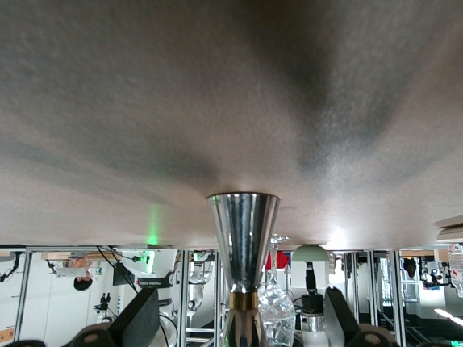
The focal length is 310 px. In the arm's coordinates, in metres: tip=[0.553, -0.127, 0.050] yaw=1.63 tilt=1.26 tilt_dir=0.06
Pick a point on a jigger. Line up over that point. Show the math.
Jigger: at (244, 215)
Where the gripper would land: (240, 200)
Error right in the picture ≈ 0.004 m
Error up in the picture ≈ 0.018 m (measured in the arm's xy plane; from this camera angle, the point appears below the landing spot)
Picture right, in the arm's axes = (cos(yaw), sin(yaw)) = (cos(1.63), sin(1.63)) = (-0.059, 0.998)
Picture up, in the arm's axes = (-sin(yaw), cos(yaw)) = (-0.998, -0.059)
Move = error right × picture right + error up × picture up = 0.004 × (-0.059, 0.998) + 0.018 × (-0.998, -0.059) = (-0.018, 0.003) m
Target = tip + move = (0.553, -0.127) + (-0.018, 0.003) = (0.535, -0.124) m
Distance to move = √((-0.018)² + 0.003²) = 0.018 m
Lined up before moving (within 0.02 m)? 0.018 < 0.02, so yes
